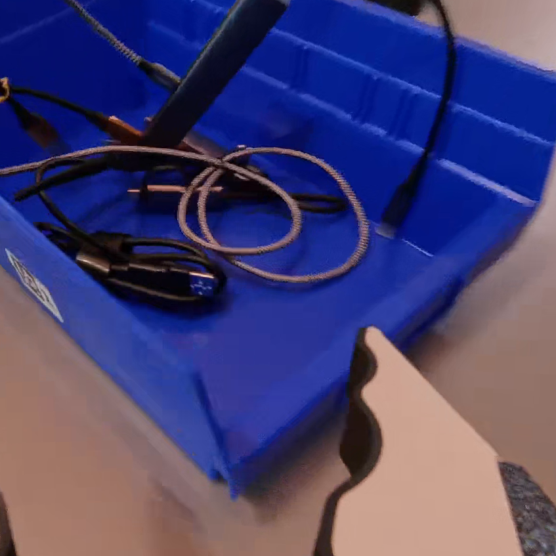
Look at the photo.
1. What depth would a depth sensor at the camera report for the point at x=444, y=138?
0.304 m.
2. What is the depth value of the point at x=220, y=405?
0.250 m.
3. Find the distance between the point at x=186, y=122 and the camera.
0.324 m.
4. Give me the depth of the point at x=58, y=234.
0.288 m.
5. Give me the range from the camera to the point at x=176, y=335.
0.277 m.
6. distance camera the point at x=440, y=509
0.081 m.
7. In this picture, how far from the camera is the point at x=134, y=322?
0.156 m.
